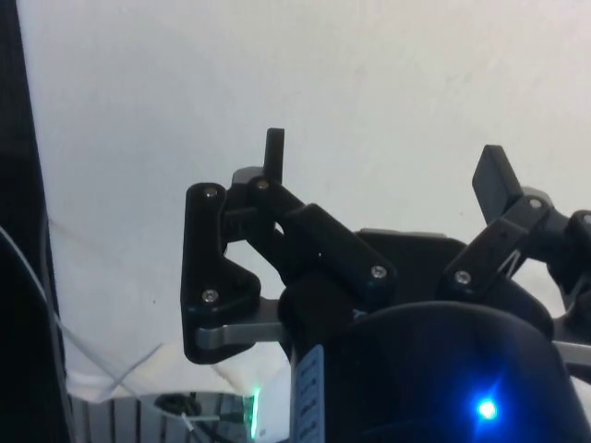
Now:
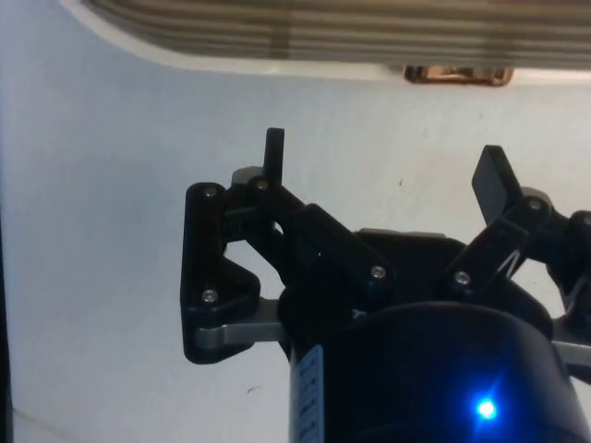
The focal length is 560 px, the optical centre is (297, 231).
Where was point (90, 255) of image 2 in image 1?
[100, 64]
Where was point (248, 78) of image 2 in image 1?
out of view
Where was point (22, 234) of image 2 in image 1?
[40, 46]
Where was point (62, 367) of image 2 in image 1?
[87, 179]
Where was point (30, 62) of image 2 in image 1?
out of view
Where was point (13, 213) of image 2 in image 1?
[31, 25]
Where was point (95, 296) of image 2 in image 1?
[108, 107]
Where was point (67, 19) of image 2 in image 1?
out of view
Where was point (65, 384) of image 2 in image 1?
[91, 196]
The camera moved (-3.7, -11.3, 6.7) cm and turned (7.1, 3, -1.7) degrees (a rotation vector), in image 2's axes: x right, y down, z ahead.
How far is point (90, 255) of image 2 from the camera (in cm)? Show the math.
Same point in image 1: (100, 64)
Lens distortion: small
Without the rotation = (100, 64) rotated by (-7.1, -3, 1.7) degrees = (77, 129)
Parallax in y = 129 - 255 = -126 px
Pixels from centre = 129 - 231 = -102 px
Depth = (focal length * move down - pixels from centre * move ahead) / parallax = (560 * (-11.3) - (-102) * 6.7) / (-126) = (-6328 - (-683.4)) / (-126) = -5644.6 / (-126) = 44.8 cm
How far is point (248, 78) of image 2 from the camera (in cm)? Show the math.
Same point in image 1: out of view, so can't triangulate
Depth by eye ~ 38.4 cm
